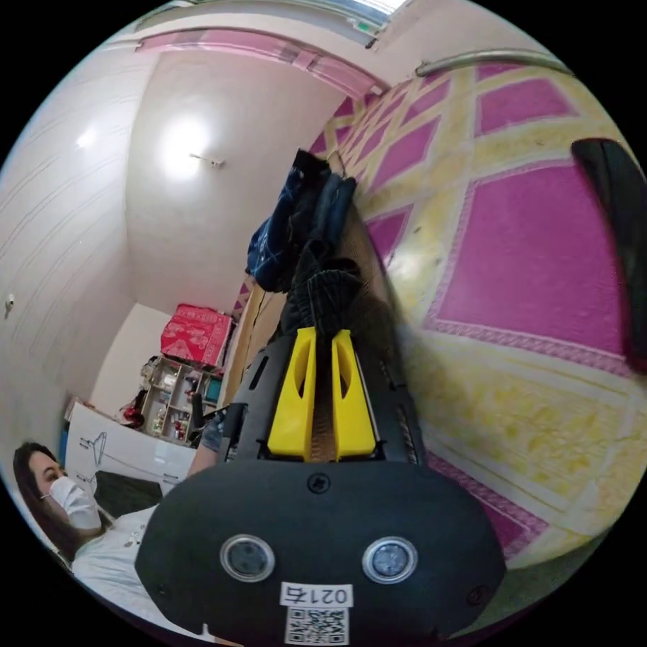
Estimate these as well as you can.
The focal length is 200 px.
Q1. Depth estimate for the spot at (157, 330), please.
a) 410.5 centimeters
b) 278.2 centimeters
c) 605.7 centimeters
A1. b)

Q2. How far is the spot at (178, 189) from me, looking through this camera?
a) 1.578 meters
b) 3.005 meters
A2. a)

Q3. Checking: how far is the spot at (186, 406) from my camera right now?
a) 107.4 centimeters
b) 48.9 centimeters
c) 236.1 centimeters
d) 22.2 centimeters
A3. c)

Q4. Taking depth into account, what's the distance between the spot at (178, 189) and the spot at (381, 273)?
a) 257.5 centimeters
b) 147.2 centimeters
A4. a)

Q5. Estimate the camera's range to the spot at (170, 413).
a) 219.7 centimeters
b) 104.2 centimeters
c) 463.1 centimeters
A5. a)

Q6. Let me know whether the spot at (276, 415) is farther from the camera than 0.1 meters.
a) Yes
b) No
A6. b)

